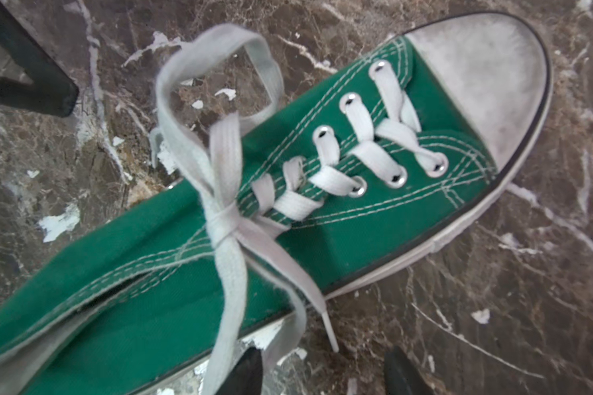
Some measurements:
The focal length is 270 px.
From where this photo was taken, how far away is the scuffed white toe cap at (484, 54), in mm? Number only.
113
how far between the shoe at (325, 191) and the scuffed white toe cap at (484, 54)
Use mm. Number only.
87
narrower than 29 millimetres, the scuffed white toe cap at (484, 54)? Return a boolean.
False
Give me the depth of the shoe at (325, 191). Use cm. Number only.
10.8
